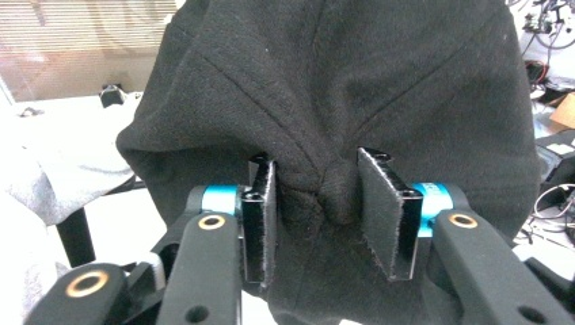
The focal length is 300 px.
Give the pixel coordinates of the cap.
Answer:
(339, 81)

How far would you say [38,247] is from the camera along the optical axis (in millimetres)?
413

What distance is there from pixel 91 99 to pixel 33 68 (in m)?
0.454

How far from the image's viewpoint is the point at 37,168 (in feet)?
1.667

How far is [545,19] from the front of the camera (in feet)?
7.777

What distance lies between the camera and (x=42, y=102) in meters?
2.485

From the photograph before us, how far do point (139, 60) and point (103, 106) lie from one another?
1.730ft

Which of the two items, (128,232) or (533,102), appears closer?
(128,232)

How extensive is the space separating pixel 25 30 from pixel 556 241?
3732 millimetres

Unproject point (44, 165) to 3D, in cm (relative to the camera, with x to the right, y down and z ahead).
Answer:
(-42.9, 0.7, 51.5)

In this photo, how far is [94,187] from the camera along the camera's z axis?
1.864 feet

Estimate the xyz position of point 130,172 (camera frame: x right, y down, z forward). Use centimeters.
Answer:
(-32.2, 2.2, 60.4)

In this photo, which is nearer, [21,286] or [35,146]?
[21,286]

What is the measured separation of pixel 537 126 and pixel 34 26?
161.04 inches

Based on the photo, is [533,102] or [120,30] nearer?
[120,30]

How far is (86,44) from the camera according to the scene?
96.08 inches

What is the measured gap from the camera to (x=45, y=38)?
234.4cm

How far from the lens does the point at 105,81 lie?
8.522 ft
